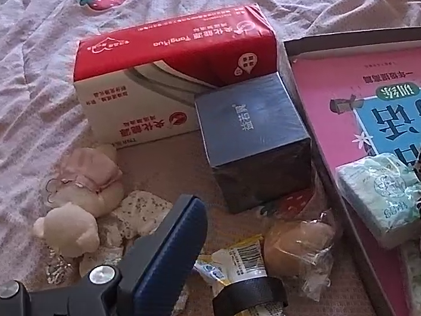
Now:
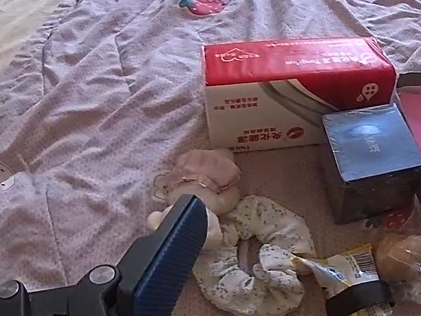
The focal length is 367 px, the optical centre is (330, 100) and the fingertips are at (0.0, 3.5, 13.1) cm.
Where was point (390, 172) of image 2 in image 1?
[265, 150]
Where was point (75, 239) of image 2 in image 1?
out of view
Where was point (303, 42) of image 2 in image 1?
[177, 20]
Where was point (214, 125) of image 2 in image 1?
[94, 121]
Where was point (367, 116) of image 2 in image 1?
[246, 91]
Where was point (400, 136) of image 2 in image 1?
[280, 109]
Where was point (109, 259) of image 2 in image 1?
[11, 270]
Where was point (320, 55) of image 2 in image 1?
[191, 31]
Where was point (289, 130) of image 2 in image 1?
[170, 116]
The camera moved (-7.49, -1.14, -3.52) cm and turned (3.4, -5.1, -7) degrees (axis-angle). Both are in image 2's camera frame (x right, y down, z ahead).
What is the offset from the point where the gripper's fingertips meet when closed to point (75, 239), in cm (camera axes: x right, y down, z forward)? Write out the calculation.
Same point in image 1: out of view, so can't triangulate
Estimated depth ≈ 23.2 cm
Right of the camera ≈ -20.9 cm
Down from the camera ≈ 11.4 cm
From the fingertips = (right, down, depth) - fingertips = (-20.9, 11.4, 23.2) - (0.0, 3.5, 13.1) = (-20.9, 7.9, 10.1) cm
Between the fingers? no
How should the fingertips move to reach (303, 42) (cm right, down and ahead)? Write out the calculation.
Same point in image 1: (177, 20)
Lens distortion: too large to triangulate
Estimated depth ≈ 35.3 cm
Right of the camera = (x - centre x) · depth / focal length = (303 - 330) · 35.3 / 367 = -2.6 cm
Down from the camera = (y - centre y) · depth / focal length = (42 - 100) · 35.3 / 367 = -5.6 cm
From the fingertips = (right, down, depth) - fingertips = (-2.6, -5.6, 35.3) - (0.0, 3.5, 13.1) = (-2.6, -9.1, 22.2) cm
Between the fingers? no
